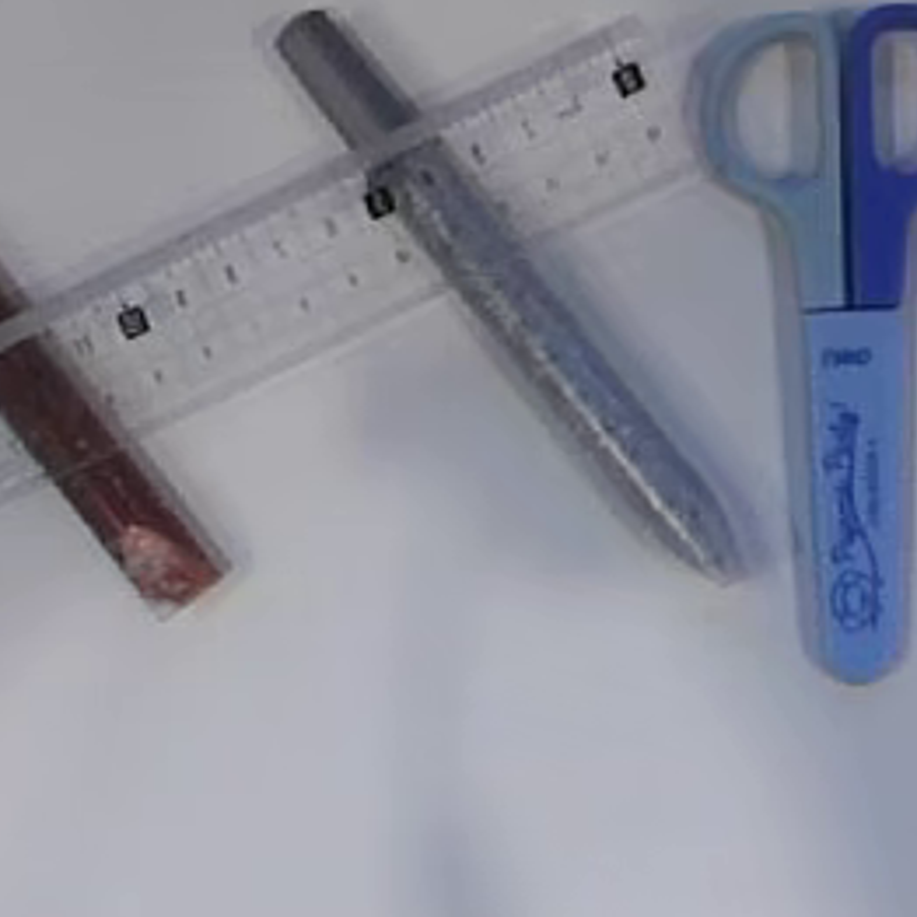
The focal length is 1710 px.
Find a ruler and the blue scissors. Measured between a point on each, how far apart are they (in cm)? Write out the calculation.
Ruler: at (292, 267), depth ≈ 31.3 cm
Blue scissors: at (845, 215), depth ≈ 31.6 cm
Gap in the image plane ≈ 10.1 cm
Depth gap = 31.6 - 31.3 = 0.3 cm
Total distance = √(gap in the image plane² + depth gap²) = √(10.1² + 0.3²) = 10.1 cm
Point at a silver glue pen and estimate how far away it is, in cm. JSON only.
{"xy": [456, 222], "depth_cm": 31.1}
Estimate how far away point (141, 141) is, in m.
0.329
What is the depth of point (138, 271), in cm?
31.5
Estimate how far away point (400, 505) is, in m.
0.328
